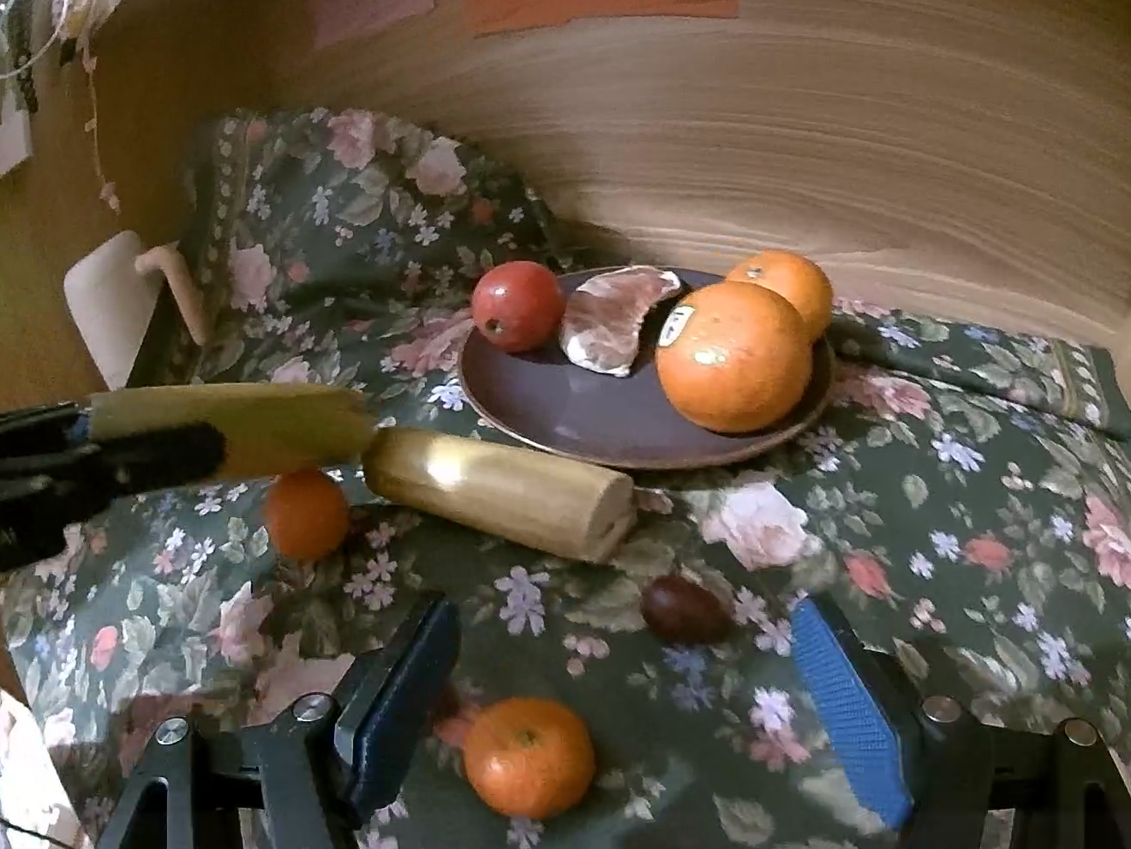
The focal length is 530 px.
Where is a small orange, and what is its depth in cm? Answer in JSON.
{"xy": [526, 753], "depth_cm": 11.2}
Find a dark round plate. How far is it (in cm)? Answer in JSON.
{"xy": [564, 408], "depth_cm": 24.9}
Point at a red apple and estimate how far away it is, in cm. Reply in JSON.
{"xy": [517, 300], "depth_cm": 24.8}
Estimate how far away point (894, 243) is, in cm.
30.6
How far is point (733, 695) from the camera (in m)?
0.15
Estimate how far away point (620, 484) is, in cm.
18.3
